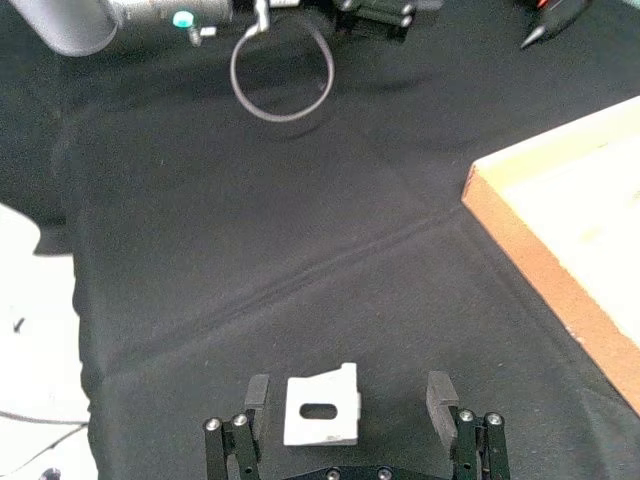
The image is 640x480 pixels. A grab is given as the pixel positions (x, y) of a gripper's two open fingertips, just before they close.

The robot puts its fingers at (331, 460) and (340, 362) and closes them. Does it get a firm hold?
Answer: Yes

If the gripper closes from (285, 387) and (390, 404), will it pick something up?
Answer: Yes

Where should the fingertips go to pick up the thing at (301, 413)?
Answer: [[268, 400], [402, 423]]

